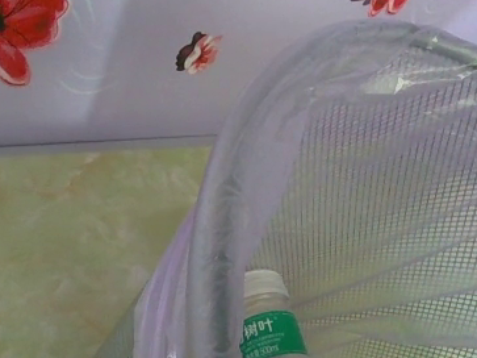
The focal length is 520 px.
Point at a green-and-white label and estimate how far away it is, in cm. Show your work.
Location: (272, 334)
Opposite edges: (264, 312), (274, 355)
Size in the image = √((274 - 264)² + (355 - 312)²) = 44 px
Real size ≈ 2.6 cm
Distance from the camera = focal length × real size / size in the image = 520 × 2.6 / 44 = 30.7 cm
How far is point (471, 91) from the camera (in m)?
0.214
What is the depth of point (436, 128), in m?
0.229
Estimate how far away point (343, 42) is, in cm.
15.9
